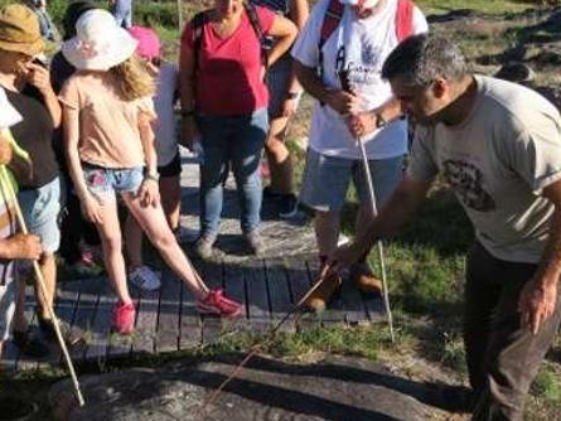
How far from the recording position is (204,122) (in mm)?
6091

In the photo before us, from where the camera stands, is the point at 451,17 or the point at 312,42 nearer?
the point at 312,42

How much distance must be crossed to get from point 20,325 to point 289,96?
3.09 meters

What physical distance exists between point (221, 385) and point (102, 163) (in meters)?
1.60

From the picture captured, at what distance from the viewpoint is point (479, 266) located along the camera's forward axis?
432 centimetres

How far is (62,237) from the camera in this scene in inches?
261

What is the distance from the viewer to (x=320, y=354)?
548cm

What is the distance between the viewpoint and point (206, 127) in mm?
6107

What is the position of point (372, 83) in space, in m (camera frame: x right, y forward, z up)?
(0.58, 5.32, 0.80)

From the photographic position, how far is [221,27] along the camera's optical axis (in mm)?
5805

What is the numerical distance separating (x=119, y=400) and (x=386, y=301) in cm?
204

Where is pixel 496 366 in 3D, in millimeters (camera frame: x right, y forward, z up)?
(1046, 4089, -760)

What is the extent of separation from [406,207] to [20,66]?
7.56 ft

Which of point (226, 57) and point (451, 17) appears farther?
point (451, 17)

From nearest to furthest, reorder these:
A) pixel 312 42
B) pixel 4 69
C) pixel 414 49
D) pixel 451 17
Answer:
pixel 414 49 < pixel 4 69 < pixel 312 42 < pixel 451 17

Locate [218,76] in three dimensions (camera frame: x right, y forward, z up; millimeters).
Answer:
(-441, 5854, 950)

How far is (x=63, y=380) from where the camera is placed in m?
5.17

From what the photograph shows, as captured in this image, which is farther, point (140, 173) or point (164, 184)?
point (164, 184)

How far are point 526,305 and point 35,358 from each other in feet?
10.5

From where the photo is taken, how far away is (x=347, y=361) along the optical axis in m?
5.27

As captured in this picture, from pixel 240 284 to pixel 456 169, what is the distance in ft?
9.03

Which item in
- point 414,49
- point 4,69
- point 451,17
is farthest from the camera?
point 451,17

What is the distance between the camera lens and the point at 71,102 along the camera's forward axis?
16.2 feet
